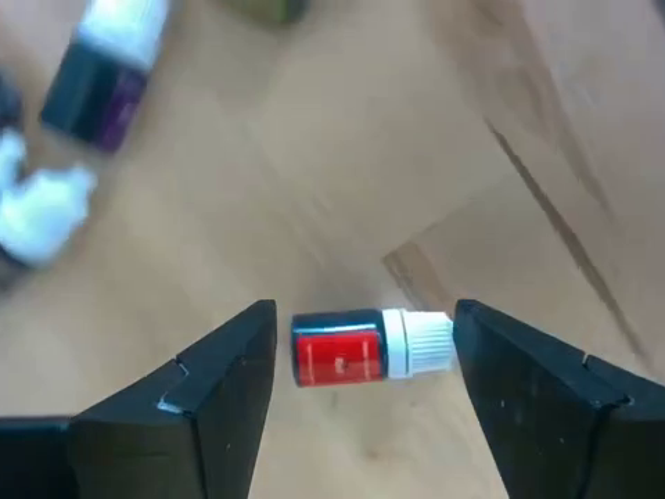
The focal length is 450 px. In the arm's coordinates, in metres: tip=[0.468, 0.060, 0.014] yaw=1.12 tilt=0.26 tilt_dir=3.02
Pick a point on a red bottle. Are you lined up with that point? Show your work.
Red bottle: pixel (370, 344)
Where the gripper would land: (377, 317)
Error right in the image: about -0.002 m
Error up in the image: about -0.005 m
Image right, in the arm's axes = (cos(yaw), sin(yaw)) = (cos(1.12), sin(1.12)) = (0.436, 0.900)
Image up, in the arm's axes = (-sin(yaw), cos(yaw)) = (-0.900, 0.436)
Move = error right * image right + error up * image up = -0.002 * (0.436, 0.900) + (-0.005) * (-0.900, 0.436) = (0.004, -0.004) m
Goal = tip + move = (0.468, 0.060) + (0.004, -0.004) = (0.472, 0.056) m
Length of the move = sqrt(0.004^2 + (-0.004)^2) = 0.006 m
Lined up (within 0.02 m)? 0.006 < 0.02, so yes
